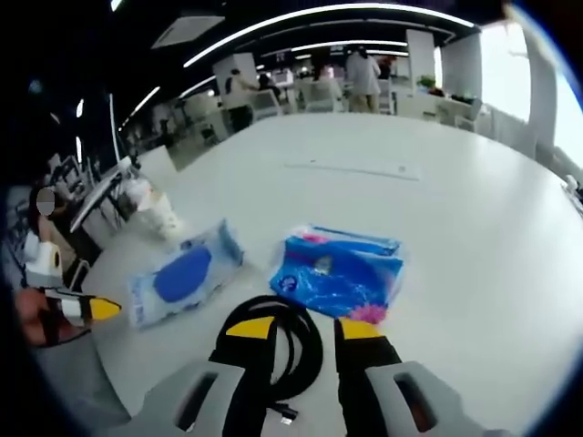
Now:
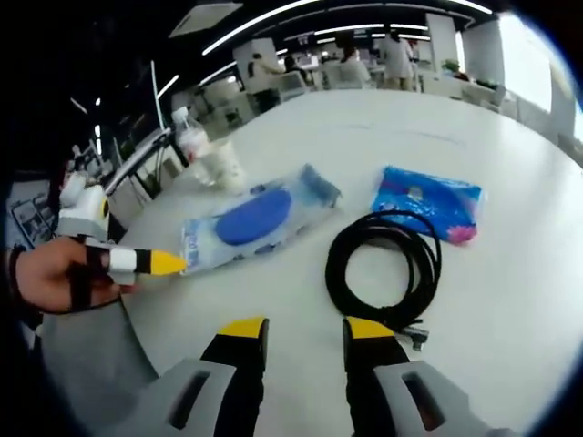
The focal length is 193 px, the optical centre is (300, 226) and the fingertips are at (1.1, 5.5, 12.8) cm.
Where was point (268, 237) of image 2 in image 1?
[192, 295]
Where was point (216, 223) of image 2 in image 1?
[154, 280]
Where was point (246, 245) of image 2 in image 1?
[176, 302]
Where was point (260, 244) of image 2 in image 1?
[186, 303]
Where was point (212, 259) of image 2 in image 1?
[153, 314]
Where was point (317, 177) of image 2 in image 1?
[228, 236]
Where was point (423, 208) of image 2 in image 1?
[327, 285]
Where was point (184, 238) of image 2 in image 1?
[131, 294]
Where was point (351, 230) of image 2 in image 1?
[242, 309]
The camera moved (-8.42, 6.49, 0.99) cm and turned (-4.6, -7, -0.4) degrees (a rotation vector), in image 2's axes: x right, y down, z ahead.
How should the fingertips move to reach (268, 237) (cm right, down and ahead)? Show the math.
Match in image 1: (192, 295)
Lens distortion: too large to triangulate
Depth by eye ≈ 21.5 cm
Right of the camera = (x - centre x) · depth / focal length = (268 - 300) · 21.5 / 193 = -3.6 cm
Down from the camera = (y - centre y) · depth / focal length = (237 - 226) · 21.5 / 193 = 1.2 cm
Offset = (right, down, depth) - fingertips = (-3.6, 1.2, 21.5) - (1.1, 5.5, 12.8) = (-4.7, -4.3, 8.7) cm
Between the fingers? no
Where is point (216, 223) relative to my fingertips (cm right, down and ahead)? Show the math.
Match in image 1: (154, 280)
Lens distortion: too large to triangulate
Depth by eye ≈ 25.4 cm
Right of the camera ≈ -11.9 cm
Down from the camera ≈ -0.5 cm
Offset = (right, down, depth) - fingertips = (-11.9, -0.5, 25.4) - (1.1, 5.5, 12.8) = (-13.0, -6.0, 12.6) cm
Between the fingers? no
